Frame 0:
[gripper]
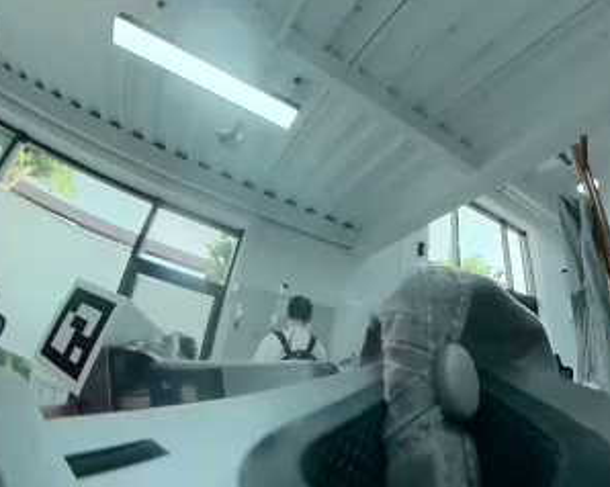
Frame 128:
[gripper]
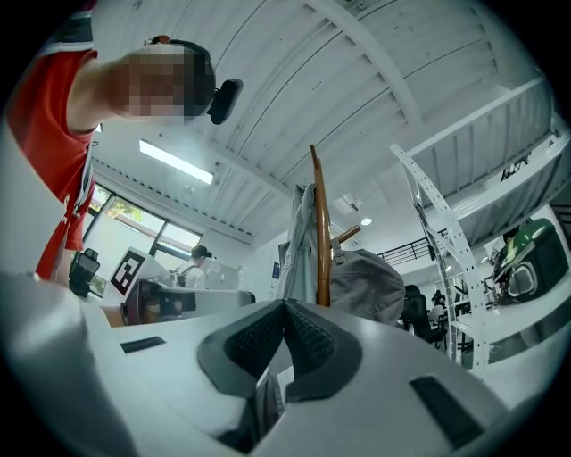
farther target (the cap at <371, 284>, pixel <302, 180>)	Pixel <302, 180>.
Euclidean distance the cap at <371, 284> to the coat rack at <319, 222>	0.19 meters.
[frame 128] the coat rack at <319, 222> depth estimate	0.34 meters.
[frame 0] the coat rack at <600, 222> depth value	0.44 meters.
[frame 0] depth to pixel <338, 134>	2.28 meters.
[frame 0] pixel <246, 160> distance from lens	2.86 meters.
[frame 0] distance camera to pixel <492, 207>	4.59 meters.
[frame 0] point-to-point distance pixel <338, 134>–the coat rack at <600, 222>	2.04 meters.
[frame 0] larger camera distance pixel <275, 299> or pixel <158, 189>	Pixel <158, 189>.
